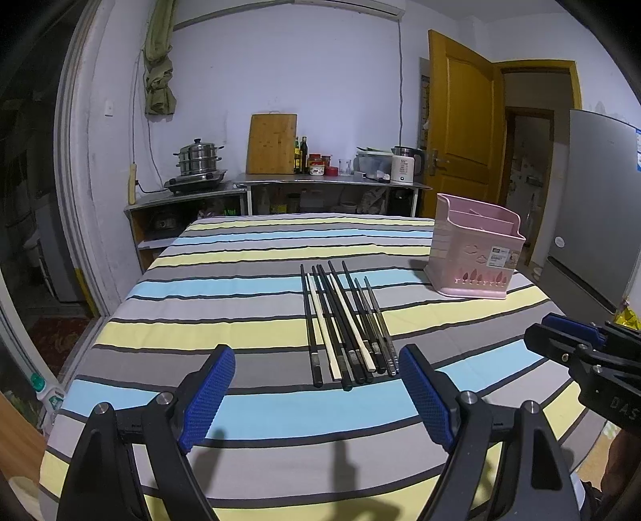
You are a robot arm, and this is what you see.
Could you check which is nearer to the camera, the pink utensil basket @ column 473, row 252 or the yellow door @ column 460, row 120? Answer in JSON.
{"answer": "pink utensil basket"}
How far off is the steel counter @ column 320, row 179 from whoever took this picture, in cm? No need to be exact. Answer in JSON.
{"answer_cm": 132}
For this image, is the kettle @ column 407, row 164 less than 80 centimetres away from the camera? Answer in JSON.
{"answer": false}
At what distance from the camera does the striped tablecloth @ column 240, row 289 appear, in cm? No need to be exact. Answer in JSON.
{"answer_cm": 34}
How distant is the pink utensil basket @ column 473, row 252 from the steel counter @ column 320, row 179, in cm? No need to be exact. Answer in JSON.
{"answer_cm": 116}
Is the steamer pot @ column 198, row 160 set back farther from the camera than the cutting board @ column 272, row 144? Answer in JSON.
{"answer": false}
